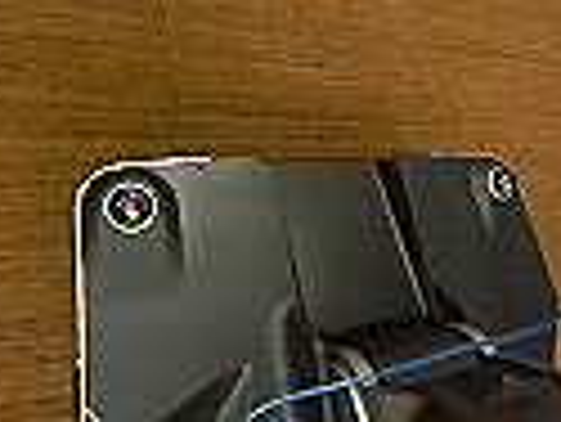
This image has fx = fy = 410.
(1) Farther one, the spot at 406,374 or the spot at 383,298?
Solution: The spot at 383,298 is further.
(2) When you look at this photo, can you tell me which of the two, the spot at 172,127 or the spot at 6,235, is positioned farther away from the camera that took it?
Solution: The spot at 172,127 is further.
(3) What distance separates the spot at 217,60 from the spot at 383,298 (mm)?
Solution: approx 588 mm
(4) Which object, the spot at 217,60 or the spot at 424,195, has more distance to the camera?
Solution: The spot at 217,60, I'd say.
